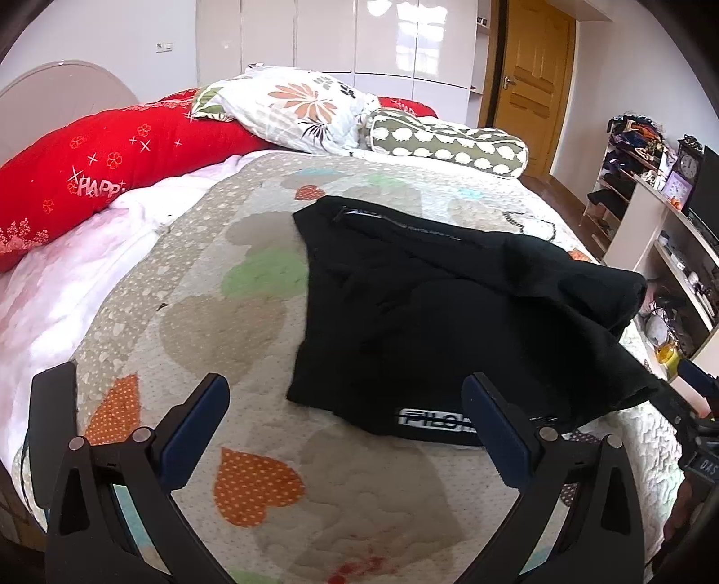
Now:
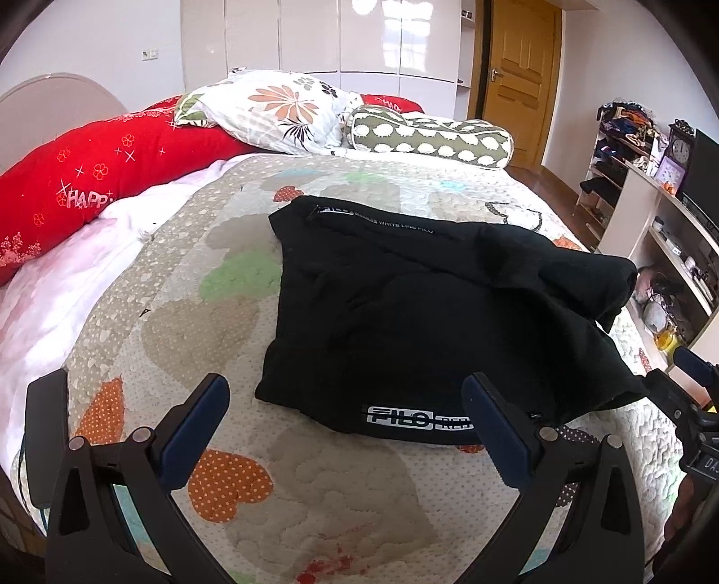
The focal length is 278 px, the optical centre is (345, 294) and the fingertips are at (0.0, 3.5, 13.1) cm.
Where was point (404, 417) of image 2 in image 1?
[435, 419]
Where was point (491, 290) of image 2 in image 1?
[512, 299]
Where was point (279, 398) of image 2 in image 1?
[311, 399]
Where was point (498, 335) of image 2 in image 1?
[518, 343]
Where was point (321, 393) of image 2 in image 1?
[355, 396]
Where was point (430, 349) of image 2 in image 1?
[458, 355]
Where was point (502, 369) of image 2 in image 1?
[522, 376]
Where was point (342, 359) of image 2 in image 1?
[374, 362]
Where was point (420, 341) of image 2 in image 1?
[448, 346]
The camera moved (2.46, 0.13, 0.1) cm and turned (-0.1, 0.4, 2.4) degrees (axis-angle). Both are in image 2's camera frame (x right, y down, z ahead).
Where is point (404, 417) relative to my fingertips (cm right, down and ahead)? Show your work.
Same point in image 1: (435, 419)
Lens distortion: too large to triangulate
Estimated depth ≈ 16.7 cm
Right of the camera ≈ 3.9 cm
Down from the camera ≈ 8.1 cm
From the fingertips = (right, down, depth) − fingertips = (3.9, 8.1, 16.7) − (0.0, 3.5, 13.1) = (3.9, 4.6, 3.6) cm
Between the fingers? no
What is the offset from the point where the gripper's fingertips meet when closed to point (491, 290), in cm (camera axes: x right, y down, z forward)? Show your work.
Same point in image 1: (512, 299)
Lens distortion: too large to triangulate
Estimated depth ≈ 23.1 cm
Right of the camera ≈ 13.5 cm
Down from the camera ≈ -0.3 cm
From the fingertips = (right, down, depth) − fingertips = (13.5, -0.3, 23.1) − (0.0, 3.5, 13.1) = (13.5, -3.8, 10.0) cm
Between the fingers? no
